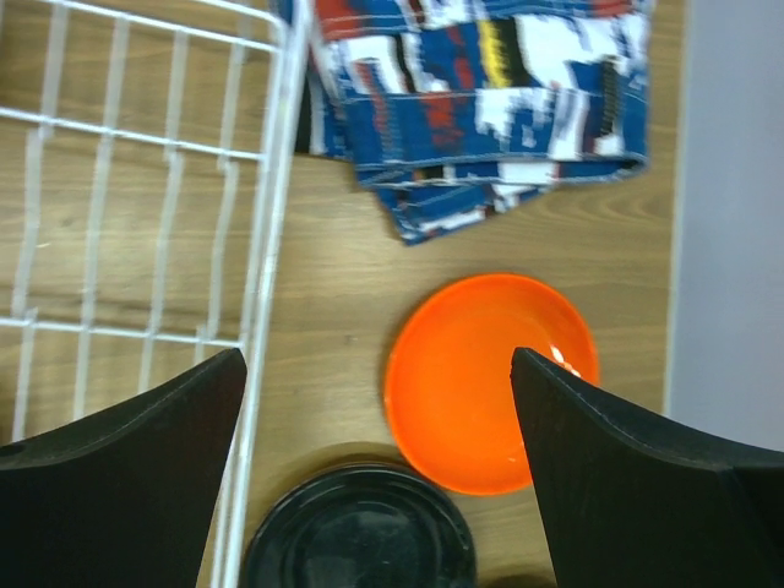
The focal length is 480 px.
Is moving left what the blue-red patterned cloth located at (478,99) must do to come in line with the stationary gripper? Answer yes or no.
Yes.
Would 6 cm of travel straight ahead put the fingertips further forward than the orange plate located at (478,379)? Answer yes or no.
No.
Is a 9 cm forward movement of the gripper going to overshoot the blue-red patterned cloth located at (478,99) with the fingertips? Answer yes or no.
No.
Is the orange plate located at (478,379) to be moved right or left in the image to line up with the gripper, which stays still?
Left.
